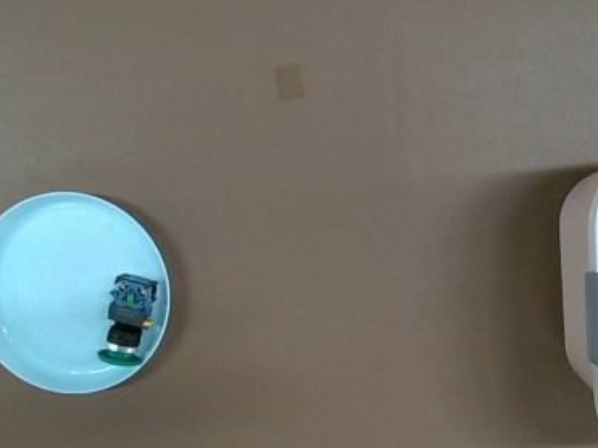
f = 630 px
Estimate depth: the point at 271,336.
57.1cm

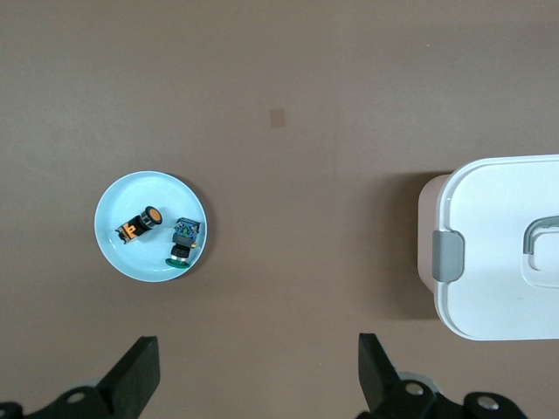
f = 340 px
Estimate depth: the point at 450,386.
60.5cm

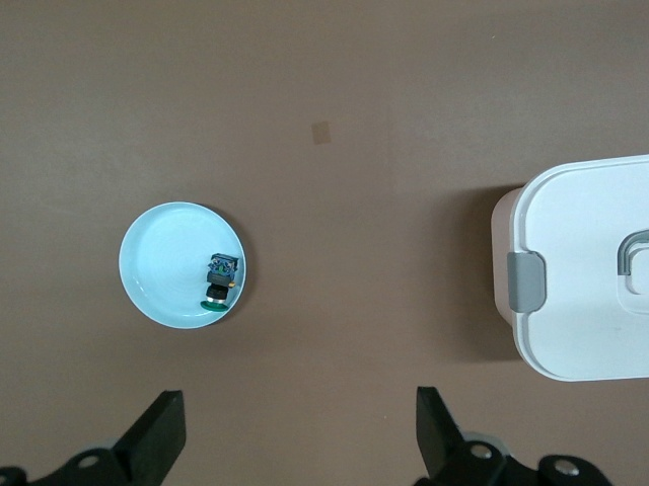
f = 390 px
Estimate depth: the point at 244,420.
60.4cm

